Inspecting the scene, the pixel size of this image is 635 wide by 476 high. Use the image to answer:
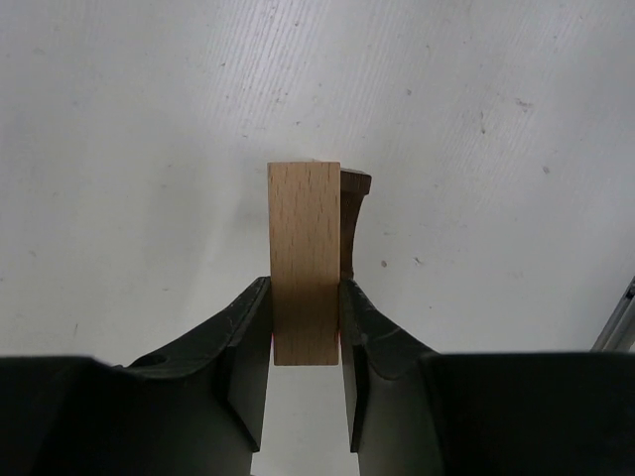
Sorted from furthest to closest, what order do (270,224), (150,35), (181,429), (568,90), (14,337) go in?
(14,337) > (568,90) > (150,35) > (270,224) > (181,429)

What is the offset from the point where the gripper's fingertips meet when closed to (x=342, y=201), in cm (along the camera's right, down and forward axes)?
(1.7, -3.7, 4.9)

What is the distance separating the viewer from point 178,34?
0.259 m

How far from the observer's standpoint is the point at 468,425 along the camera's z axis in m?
0.030

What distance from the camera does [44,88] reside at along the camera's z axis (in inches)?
10.37

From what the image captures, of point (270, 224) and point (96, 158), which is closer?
point (270, 224)

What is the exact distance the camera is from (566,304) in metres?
0.326

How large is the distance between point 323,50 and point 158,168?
145 millimetres

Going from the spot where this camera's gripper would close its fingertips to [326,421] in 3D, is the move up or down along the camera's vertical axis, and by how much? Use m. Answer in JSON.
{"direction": "down", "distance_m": 0.143}

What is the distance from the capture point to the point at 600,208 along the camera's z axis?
1.003 ft

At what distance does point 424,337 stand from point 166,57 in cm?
29.0

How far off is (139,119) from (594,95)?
0.330 metres

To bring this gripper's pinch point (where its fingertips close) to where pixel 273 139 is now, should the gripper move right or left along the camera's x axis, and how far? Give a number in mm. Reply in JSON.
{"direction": "left", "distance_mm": 28}

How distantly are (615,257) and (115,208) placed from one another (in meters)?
0.399

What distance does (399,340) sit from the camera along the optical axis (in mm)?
84

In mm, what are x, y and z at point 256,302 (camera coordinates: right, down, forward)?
(-19, 17, 113)

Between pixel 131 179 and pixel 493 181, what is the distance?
27.1cm

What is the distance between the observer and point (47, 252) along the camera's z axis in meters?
0.293

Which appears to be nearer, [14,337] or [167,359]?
[167,359]

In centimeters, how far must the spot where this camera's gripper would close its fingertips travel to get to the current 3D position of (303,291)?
1.2

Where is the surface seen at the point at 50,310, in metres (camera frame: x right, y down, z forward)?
(-0.215, 0.053, 0.305)

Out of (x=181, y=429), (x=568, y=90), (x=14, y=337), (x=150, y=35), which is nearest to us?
(x=181, y=429)

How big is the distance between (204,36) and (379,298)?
0.231 meters

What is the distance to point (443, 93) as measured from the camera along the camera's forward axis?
0.910 ft

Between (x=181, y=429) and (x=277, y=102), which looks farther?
(x=277, y=102)

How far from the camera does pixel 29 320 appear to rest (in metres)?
0.306

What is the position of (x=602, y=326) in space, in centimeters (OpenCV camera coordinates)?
(24.5, 7.2, 33.3)
